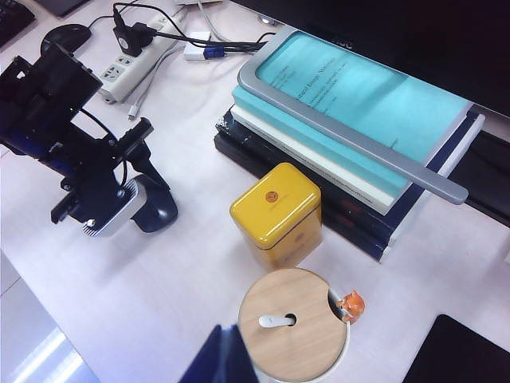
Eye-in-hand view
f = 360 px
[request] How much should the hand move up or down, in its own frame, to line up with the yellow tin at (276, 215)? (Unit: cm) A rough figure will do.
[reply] 12 centimetres down
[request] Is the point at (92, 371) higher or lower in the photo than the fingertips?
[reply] Lower
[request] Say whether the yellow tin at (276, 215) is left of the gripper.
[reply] No
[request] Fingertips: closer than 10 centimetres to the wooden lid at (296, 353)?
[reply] No
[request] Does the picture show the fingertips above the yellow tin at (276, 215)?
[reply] No
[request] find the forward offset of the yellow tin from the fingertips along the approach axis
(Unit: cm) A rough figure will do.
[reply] 23 centimetres
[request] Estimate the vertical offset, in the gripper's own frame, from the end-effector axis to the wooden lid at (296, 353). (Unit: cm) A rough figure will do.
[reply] 22 centimetres down
